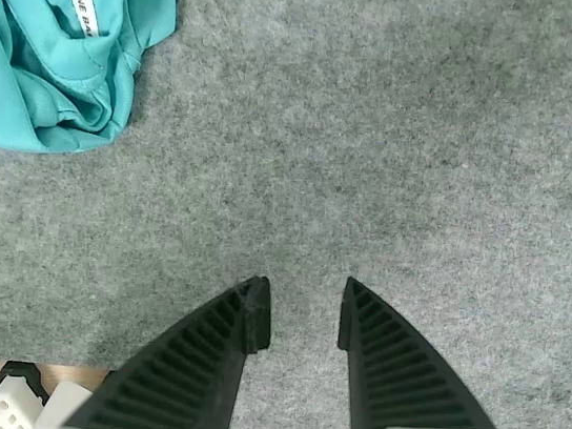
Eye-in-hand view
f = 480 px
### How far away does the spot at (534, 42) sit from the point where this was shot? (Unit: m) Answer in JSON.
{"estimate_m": 0.225}

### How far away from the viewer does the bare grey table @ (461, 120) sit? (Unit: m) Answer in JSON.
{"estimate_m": 0.235}

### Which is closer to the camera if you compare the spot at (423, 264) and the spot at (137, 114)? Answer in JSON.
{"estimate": "spot at (137, 114)"}

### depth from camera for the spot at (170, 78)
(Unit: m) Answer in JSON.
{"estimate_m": 0.219}

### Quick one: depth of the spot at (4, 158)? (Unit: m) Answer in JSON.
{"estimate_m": 0.224}

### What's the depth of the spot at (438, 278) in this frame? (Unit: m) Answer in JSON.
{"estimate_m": 0.262}

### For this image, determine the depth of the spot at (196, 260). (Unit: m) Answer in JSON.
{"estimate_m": 0.248}

